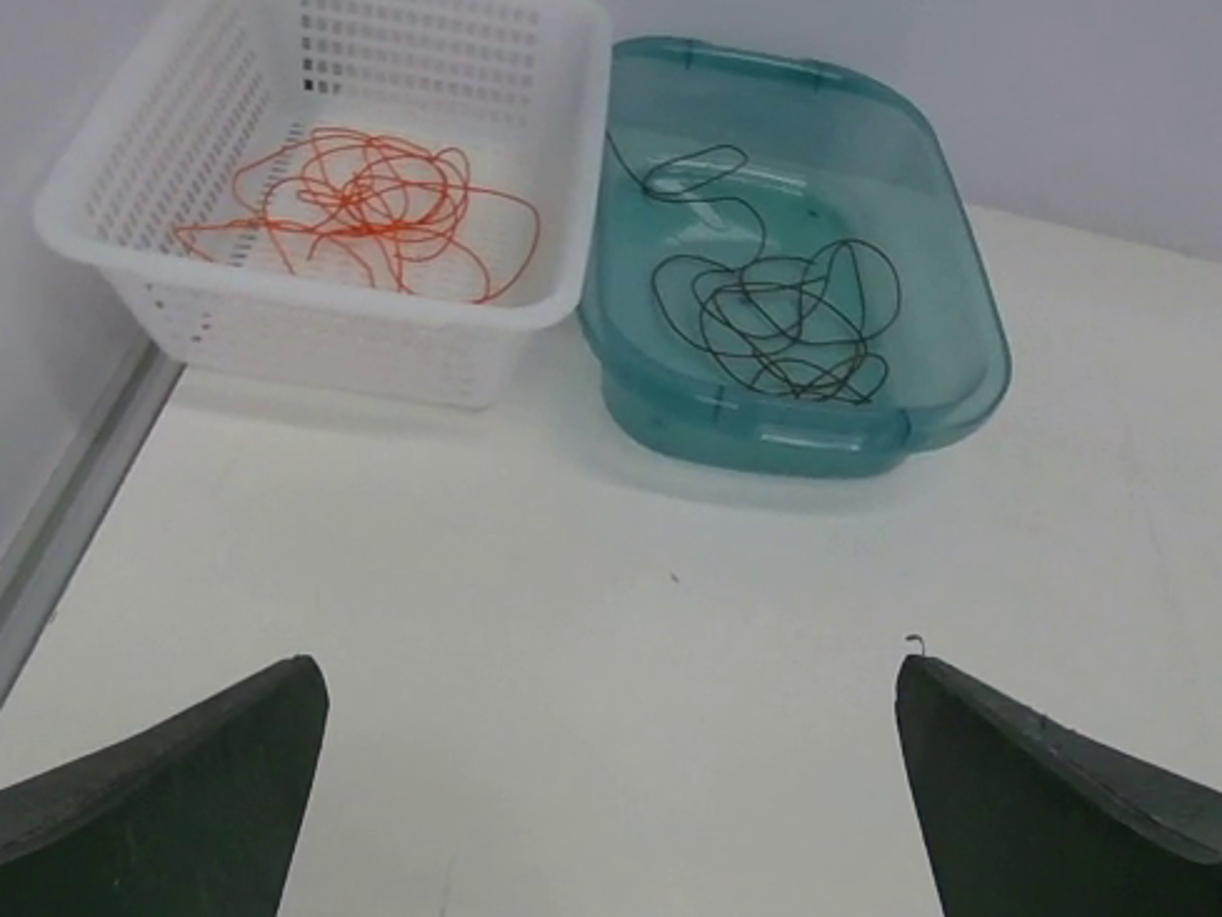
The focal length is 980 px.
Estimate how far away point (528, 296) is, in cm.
58.2
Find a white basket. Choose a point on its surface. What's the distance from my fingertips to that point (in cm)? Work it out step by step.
Where the fingertips would meet: pixel (607, 673), depth ≈ 14.9 cm
White basket: pixel (281, 43), depth ≈ 68.6 cm
Forward = object depth - fingertip depth = 68.6 - 14.9 = 53.7 cm
Right of the fingertips ≈ -23.7 cm
Down from the fingertips ≈ -38.2 cm
Straight-line distance = sqrt(forward^2 + right^2 + down^2) = sqrt(53.7^2 + (-23.7)^2 + (-38.2)^2) = 70.0 cm
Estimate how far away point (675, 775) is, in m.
0.464
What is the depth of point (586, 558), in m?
0.527
